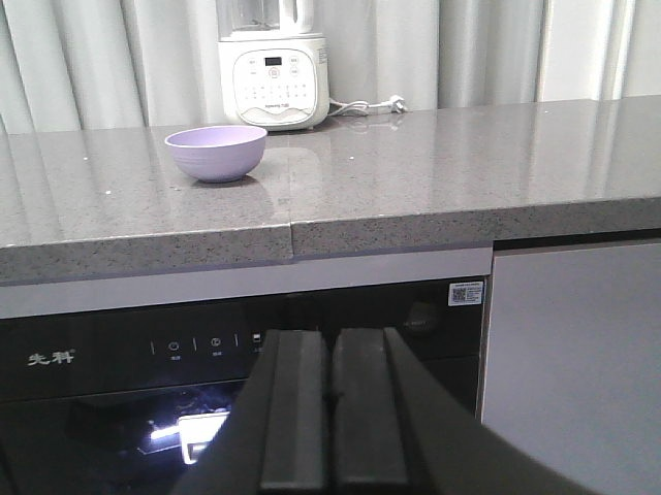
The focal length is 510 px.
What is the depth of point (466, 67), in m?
1.134
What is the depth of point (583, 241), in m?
0.591
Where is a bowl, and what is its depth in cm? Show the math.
Pixel: (217, 154)
Opposite edges: (172, 156), (263, 151)
Span in the image = √((263 − 172)² + (156 − 151)²) = 91 px
Real span ≈ 11.5 cm
Distance from the camera = focal length × real span / span in the image = 510 × 11.5 / 91 = 64.5 cm
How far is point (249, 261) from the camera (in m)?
0.555
